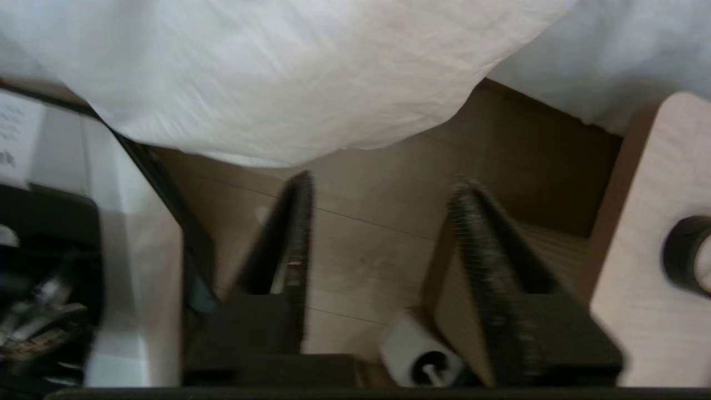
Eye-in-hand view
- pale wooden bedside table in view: yes
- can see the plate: no
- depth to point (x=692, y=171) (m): 0.264
